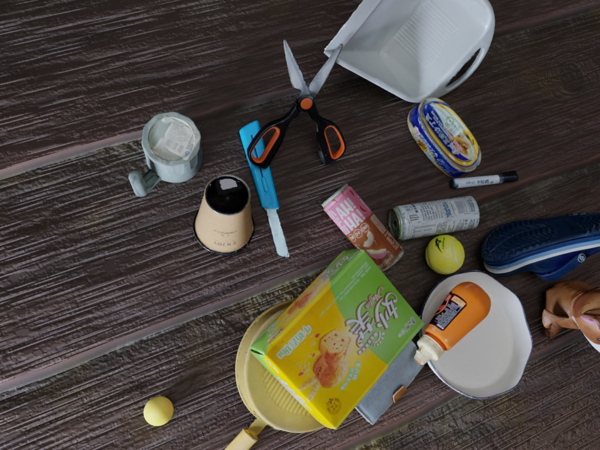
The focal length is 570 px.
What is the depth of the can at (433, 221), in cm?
95.9
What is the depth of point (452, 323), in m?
0.844
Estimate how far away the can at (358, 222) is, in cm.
92.4
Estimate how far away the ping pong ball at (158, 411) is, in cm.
82.0
